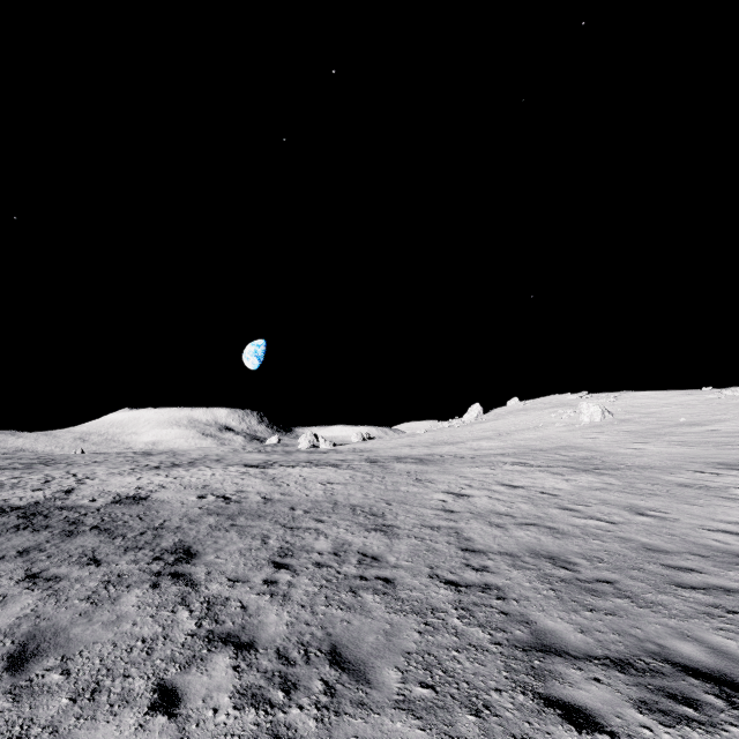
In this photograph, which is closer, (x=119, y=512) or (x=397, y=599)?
(x=397, y=599)

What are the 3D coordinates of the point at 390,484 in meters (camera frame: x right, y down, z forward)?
(1.09, 5.84, 18.80)

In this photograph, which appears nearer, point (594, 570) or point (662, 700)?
point (662, 700)

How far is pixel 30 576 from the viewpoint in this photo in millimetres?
7258

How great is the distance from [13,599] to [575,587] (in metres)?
9.71

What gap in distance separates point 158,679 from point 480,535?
8.02 metres

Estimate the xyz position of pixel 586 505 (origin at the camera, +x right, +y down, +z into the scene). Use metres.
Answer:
(7.61, 4.77, 12.98)

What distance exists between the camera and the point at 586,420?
42438mm

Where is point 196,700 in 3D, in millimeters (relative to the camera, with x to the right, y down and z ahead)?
(-1780, 3412, 3811)

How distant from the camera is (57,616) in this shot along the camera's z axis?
5.63 metres

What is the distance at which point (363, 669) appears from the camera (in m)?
4.33

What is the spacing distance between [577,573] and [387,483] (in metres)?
12.5

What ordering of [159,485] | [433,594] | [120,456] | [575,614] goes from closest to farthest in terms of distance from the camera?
[575,614], [433,594], [159,485], [120,456]

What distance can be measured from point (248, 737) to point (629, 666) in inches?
169

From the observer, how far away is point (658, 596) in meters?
6.24

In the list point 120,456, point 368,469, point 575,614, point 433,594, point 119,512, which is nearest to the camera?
point 575,614

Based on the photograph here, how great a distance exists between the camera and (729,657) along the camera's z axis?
452 cm

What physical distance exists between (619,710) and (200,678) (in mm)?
4414

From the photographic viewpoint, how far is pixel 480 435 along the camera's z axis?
154 feet

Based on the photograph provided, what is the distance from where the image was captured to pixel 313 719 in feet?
11.6

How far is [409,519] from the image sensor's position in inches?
468

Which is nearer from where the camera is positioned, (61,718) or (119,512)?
(61,718)

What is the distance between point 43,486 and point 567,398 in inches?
2439
